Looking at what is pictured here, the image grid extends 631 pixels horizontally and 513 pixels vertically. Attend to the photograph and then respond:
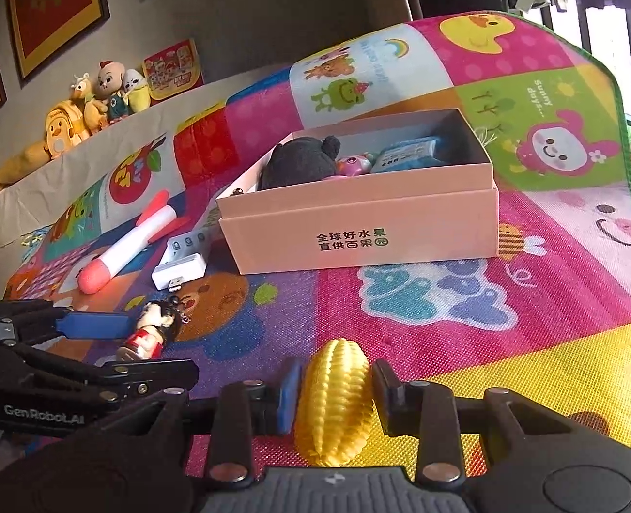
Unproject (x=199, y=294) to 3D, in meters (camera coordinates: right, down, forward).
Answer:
(-0.096, 0.030, 0.287)

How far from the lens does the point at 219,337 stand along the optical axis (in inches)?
9.11

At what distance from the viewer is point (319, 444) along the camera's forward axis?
0.346 ft

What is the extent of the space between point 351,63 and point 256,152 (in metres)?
0.179

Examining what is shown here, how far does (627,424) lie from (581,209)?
0.232 metres

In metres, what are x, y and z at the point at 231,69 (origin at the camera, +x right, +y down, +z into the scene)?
(-0.317, -0.699, 1.195)

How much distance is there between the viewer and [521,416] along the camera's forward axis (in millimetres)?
70

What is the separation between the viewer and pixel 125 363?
14.7cm

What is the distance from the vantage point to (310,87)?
1.471 ft

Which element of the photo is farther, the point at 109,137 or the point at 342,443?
the point at 109,137

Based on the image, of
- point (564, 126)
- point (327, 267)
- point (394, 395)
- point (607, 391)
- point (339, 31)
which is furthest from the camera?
point (339, 31)

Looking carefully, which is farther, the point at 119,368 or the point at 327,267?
the point at 327,267

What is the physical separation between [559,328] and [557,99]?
364mm

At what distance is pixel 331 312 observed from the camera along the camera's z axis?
22.6 centimetres

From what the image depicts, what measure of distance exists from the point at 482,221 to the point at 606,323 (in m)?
0.104

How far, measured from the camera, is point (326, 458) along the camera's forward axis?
10.3 cm

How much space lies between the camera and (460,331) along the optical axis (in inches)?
7.15
